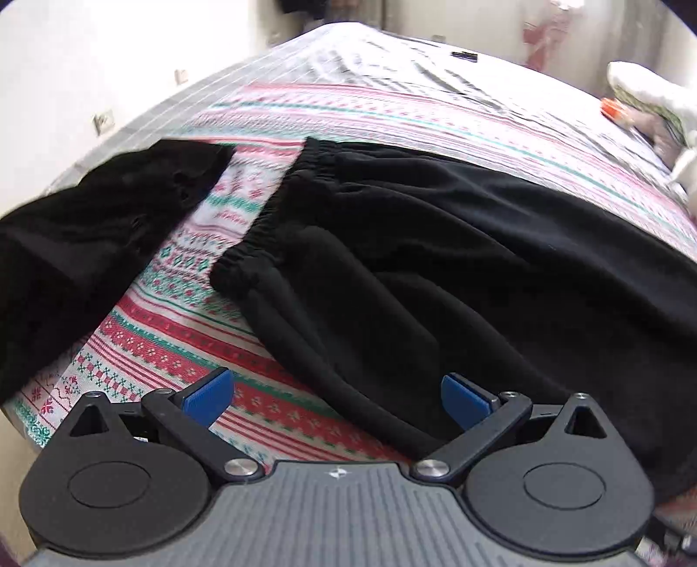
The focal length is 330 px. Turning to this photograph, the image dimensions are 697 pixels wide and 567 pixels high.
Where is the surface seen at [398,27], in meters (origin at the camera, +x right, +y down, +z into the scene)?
(0.421, -1.956, 1.693)

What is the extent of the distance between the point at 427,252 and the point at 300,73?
685mm

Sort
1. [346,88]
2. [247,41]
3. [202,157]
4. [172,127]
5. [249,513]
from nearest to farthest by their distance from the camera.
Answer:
[249,513] → [202,157] → [172,127] → [346,88] → [247,41]

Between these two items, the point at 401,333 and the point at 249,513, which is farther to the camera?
the point at 401,333

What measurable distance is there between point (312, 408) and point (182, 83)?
1.683 metres

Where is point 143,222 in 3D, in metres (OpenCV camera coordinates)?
(-0.181, -0.071, 0.253)

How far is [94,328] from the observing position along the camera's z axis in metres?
0.231

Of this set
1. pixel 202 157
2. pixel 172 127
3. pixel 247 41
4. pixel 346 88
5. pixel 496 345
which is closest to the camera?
pixel 496 345

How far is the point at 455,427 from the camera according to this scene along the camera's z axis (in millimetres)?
192

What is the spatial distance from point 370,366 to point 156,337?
17.6cm

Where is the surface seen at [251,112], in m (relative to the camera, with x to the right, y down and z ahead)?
(-0.161, -0.340, 0.504)

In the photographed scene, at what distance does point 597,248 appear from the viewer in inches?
11.84

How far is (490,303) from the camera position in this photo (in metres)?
0.240

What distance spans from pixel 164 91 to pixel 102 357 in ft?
4.901

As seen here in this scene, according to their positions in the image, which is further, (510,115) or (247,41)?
(247,41)

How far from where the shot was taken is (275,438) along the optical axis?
19.8 centimetres

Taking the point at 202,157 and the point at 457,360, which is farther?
the point at 202,157

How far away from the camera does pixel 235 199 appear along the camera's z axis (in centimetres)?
33.9

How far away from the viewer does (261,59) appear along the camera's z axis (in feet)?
2.560

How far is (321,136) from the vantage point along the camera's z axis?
433 mm

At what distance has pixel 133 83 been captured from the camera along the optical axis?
946 millimetres

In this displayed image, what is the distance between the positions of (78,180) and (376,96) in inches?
23.11

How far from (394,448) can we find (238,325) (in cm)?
14.9
